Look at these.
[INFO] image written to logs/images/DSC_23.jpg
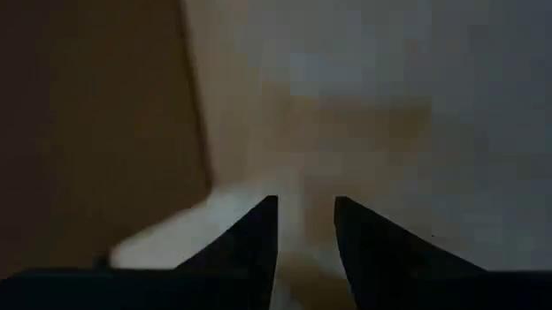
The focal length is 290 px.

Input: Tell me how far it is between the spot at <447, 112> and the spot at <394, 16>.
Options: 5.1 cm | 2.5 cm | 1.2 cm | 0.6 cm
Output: 5.1 cm
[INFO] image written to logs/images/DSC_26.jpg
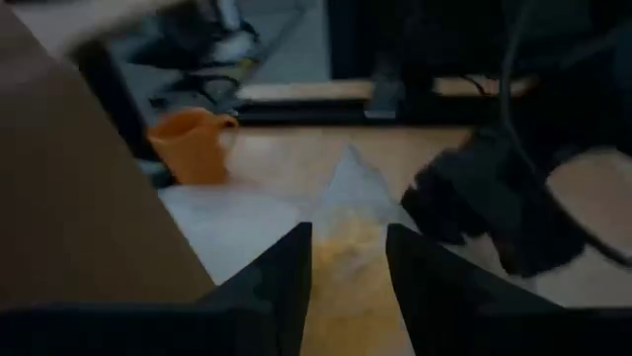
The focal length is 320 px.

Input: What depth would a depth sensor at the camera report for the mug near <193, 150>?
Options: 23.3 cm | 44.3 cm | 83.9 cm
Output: 44.3 cm
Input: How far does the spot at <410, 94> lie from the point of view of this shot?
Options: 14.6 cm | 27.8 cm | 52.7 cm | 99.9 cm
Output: 52.7 cm
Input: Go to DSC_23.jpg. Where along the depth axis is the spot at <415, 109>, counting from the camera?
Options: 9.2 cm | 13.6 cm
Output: 13.6 cm
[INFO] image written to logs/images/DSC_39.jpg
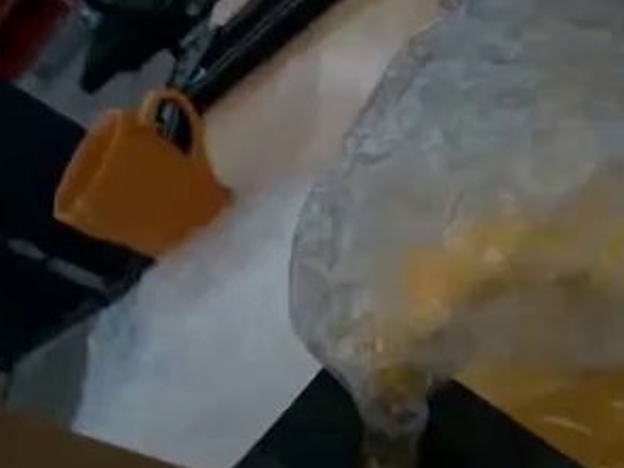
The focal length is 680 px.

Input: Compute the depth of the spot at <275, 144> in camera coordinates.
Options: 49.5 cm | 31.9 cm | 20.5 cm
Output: 49.5 cm
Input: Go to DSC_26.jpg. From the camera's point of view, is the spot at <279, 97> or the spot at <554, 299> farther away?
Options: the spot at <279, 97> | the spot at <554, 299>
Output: the spot at <279, 97>
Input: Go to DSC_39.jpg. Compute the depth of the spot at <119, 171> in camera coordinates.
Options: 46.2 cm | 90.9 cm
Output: 46.2 cm
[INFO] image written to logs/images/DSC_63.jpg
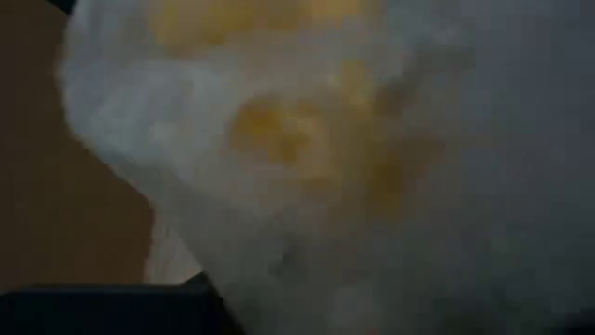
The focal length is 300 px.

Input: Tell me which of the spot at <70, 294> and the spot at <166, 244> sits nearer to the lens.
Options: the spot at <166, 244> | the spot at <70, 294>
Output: the spot at <70, 294>
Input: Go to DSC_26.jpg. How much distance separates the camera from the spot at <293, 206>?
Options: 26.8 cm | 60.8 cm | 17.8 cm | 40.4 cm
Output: 40.4 cm
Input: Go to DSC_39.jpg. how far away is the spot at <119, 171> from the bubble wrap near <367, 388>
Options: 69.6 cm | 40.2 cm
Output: 40.2 cm
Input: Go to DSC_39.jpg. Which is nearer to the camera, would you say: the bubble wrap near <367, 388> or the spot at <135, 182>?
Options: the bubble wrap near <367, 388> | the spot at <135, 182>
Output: the bubble wrap near <367, 388>
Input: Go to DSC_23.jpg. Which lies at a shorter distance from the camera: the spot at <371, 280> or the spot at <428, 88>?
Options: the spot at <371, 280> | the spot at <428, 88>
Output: the spot at <371, 280>
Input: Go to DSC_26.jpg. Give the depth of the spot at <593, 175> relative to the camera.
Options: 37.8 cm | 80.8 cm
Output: 37.8 cm
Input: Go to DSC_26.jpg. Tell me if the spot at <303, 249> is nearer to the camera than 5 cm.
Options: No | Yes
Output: No
